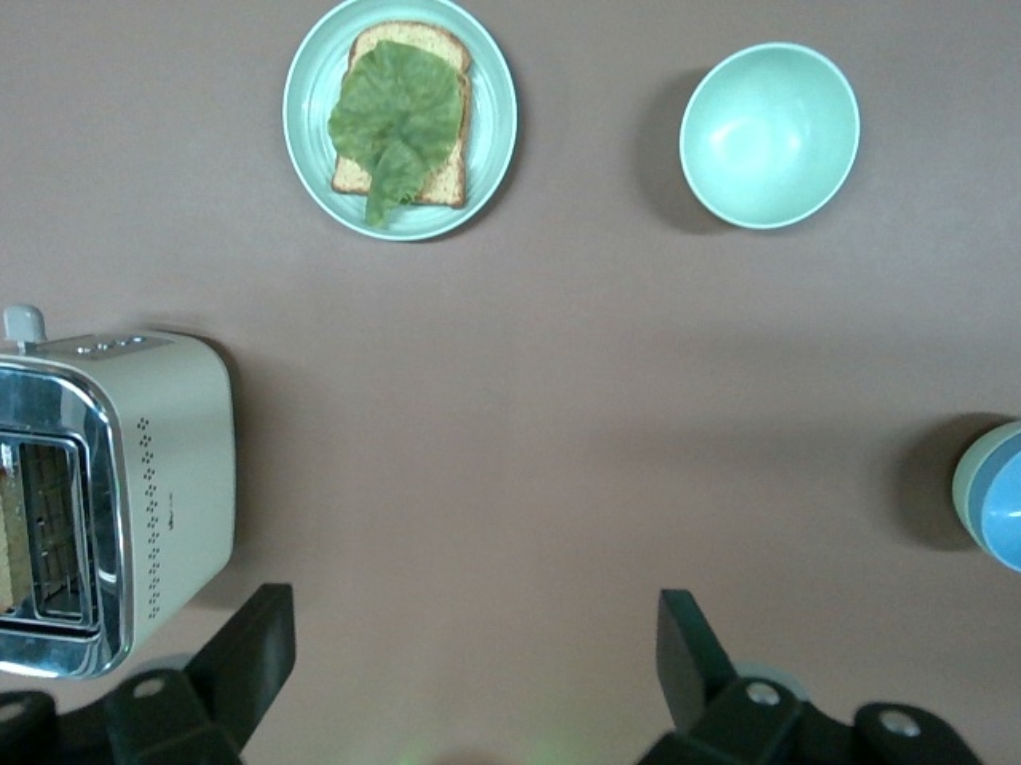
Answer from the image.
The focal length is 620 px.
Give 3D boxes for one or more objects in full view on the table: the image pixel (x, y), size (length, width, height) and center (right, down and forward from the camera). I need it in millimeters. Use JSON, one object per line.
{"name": "mint green bowl", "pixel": [771, 134], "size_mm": [132, 131, 45], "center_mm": [204, -196, 501]}

